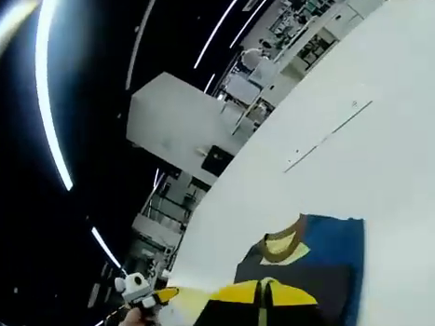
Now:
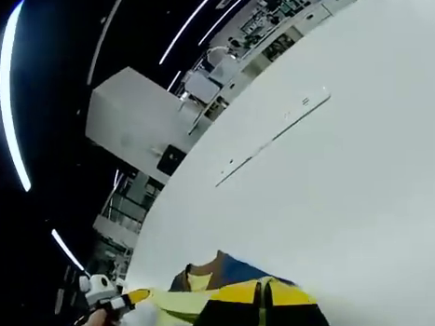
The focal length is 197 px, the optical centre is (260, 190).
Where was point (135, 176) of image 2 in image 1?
[178, 176]
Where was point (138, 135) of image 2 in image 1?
[181, 136]
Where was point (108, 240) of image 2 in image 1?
[147, 239]
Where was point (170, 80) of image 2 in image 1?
[206, 83]
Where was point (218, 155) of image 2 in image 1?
[279, 148]
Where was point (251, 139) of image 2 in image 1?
[312, 134]
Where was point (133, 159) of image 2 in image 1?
[176, 160]
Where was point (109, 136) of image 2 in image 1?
[150, 138]
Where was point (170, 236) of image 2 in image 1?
[236, 219]
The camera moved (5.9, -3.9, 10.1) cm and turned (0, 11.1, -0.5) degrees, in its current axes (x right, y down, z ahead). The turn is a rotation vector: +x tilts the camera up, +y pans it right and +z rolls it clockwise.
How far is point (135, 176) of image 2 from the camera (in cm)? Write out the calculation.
In image 1: (178, 176)
Lens distortion: too large to triangulate
Depth ≈ 302.3 cm
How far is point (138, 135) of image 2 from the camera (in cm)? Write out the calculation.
In image 1: (181, 136)
Lens distortion: too large to triangulate
Depth ≈ 243.5 cm
